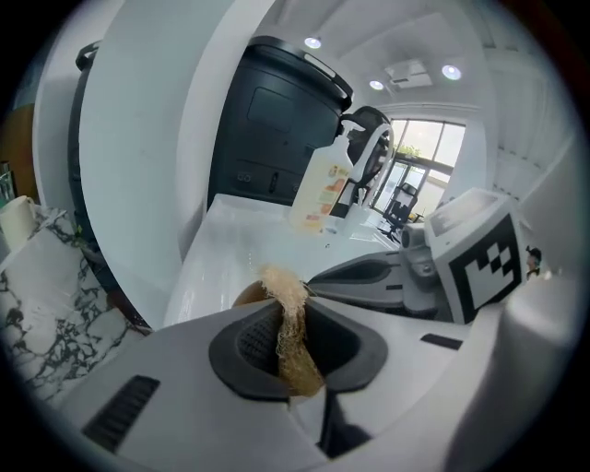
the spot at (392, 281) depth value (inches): 4
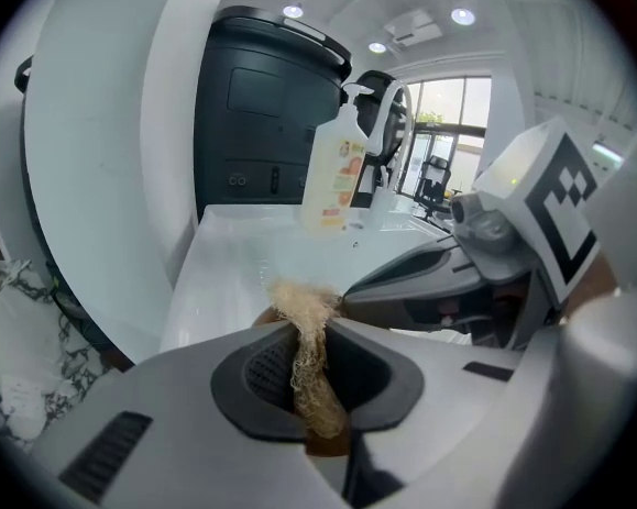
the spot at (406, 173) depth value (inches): 192
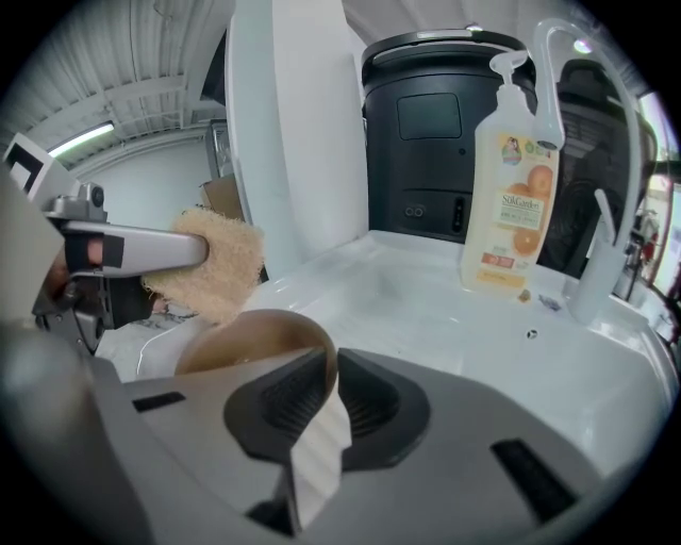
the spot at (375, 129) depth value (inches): 14
